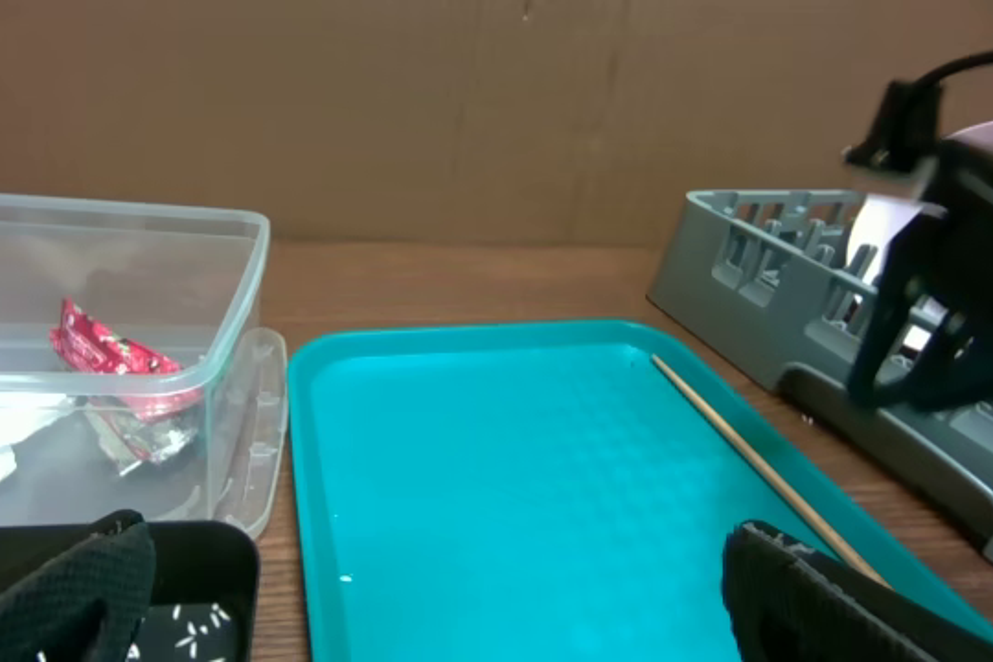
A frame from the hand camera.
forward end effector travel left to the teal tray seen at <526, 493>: 7 inches
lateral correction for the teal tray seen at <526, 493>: right
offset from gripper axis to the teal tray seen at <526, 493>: right 2 inches / down 6 inches
